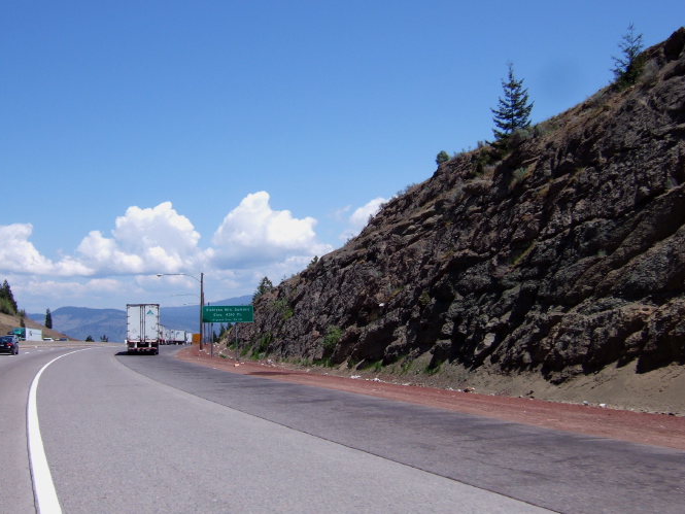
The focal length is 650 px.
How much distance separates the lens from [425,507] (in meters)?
6.15

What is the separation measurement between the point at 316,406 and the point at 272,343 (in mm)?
33280

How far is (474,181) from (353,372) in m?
10.4

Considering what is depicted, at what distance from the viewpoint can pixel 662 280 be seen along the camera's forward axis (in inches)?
644

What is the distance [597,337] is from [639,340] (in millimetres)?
1291

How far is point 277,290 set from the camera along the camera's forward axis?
5867 centimetres

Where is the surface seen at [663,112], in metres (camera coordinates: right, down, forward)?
(9.65, -4.33, 19.79)

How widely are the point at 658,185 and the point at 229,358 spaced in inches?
1462

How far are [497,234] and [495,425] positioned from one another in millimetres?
14348

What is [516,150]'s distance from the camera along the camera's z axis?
27.1 metres

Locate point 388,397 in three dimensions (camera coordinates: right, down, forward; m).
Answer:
(1.23, 3.74, 17.32)

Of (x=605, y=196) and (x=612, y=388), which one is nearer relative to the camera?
(x=612, y=388)

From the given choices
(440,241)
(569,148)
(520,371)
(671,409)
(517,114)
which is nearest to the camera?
(671,409)

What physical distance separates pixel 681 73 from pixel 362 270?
20612 millimetres

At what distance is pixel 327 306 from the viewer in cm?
4002

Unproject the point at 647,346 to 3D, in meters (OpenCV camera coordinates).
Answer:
(7.20, 2.12, 15.55)

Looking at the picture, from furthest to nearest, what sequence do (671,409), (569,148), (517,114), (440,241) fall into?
(517,114), (440,241), (569,148), (671,409)

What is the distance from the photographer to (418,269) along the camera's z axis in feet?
101

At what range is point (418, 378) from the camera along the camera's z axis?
23941mm

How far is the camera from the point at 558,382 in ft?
57.6

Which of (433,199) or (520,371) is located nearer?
(520,371)

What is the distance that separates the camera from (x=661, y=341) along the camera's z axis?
1530 cm

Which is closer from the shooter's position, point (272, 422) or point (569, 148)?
point (272, 422)
